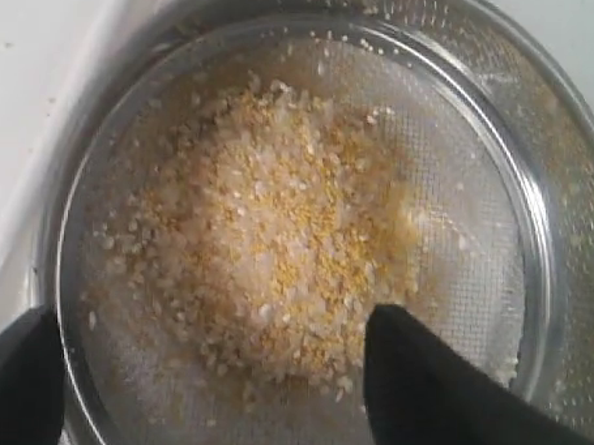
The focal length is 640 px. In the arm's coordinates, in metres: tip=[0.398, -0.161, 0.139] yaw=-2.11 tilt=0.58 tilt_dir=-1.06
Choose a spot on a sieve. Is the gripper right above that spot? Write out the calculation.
Sieve: pixel (364, 28)
Where the gripper would land: (106, 312)
Error right in the image ≈ 0.092 m
Error up in the image ≈ 0.107 m
Image right, in the arm's axes = (cos(yaw), sin(yaw)) = (cos(-2.11), sin(-2.11)) = (-0.513, -0.858)
Image up, in the arm's axes = (-sin(yaw), cos(yaw)) = (0.858, -0.513)
Move = error right × image right + error up × image up = 0.092 × (-0.513, -0.858) + 0.107 × (0.858, -0.513) = (0.045, -0.134) m
New position = tip + move = (0.398, -0.161) + (0.045, -0.134) = (0.443, -0.295) m
Distance to move = √(0.045² + (-0.134)²) = 0.141 m
Lined up (within 0.02 m)? 0.141 ≥ 0.02, so no
